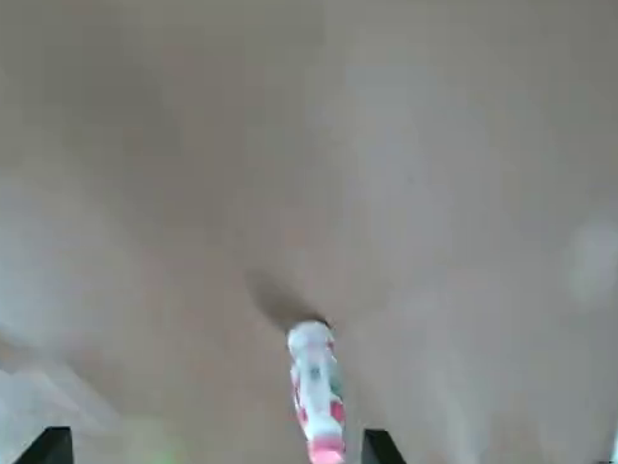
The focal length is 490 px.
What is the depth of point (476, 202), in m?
0.58
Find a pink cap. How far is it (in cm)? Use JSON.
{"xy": [327, 449], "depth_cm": 58.9}
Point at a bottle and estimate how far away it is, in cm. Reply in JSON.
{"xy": [310, 341], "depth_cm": 69.3}
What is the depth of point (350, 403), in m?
0.88
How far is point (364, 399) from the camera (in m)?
0.87
